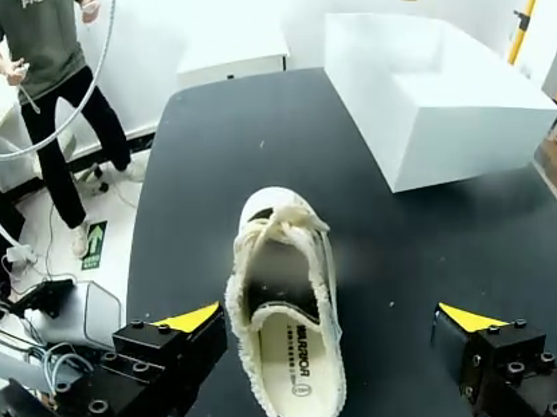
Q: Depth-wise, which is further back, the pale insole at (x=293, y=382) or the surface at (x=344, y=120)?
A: the surface at (x=344, y=120)
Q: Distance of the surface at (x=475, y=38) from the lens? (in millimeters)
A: 1184 mm
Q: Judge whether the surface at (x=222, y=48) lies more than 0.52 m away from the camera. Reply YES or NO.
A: YES
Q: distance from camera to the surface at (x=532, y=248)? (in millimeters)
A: 275 mm
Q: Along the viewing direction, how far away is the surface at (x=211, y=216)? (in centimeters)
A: 37.5 cm
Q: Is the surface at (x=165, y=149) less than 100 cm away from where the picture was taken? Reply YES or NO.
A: YES
